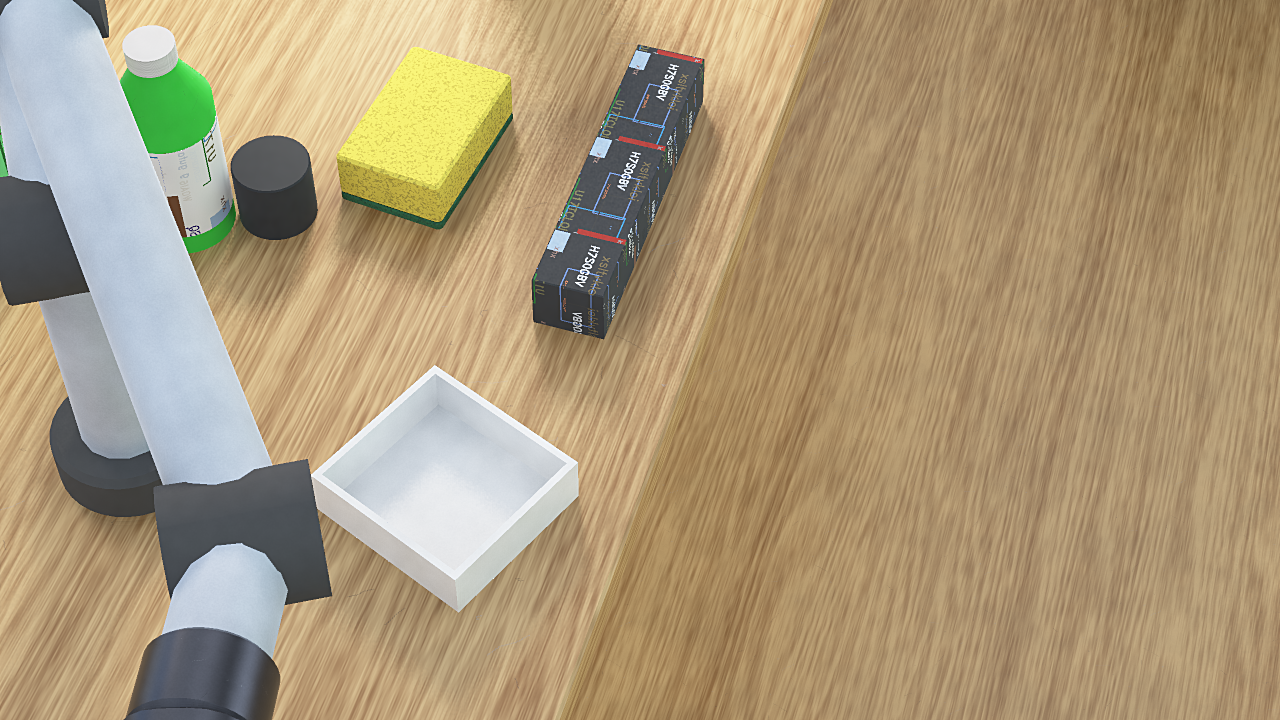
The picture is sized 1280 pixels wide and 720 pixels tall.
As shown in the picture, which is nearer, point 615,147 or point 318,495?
point 318,495

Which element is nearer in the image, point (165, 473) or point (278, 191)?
point (165, 473)

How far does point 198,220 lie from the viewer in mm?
1376

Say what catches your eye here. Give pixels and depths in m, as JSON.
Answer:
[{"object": "bottle", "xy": [179, 135], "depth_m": 1.318}, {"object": "box", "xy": [618, 193], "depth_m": 1.374}]

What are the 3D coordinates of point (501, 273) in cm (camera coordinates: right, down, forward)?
(-8.5, -5.3, 138.7)

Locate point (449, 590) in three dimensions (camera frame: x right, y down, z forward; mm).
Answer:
(-103, 125, 1222)

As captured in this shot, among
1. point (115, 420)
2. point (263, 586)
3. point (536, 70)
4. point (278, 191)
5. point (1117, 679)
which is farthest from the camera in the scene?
point (1117, 679)

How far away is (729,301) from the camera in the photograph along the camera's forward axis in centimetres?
229.2

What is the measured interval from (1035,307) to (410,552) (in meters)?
1.20

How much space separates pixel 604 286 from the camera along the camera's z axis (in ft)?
4.36

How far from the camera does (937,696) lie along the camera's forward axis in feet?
6.58

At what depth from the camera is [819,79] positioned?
2.49 metres

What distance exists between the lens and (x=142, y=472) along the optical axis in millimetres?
1248

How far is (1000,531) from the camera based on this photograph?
2.12 meters

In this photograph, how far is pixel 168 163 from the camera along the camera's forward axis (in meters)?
1.33

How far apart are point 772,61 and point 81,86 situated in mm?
544

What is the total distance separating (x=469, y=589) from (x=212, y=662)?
0.29m

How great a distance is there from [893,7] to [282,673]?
1549mm
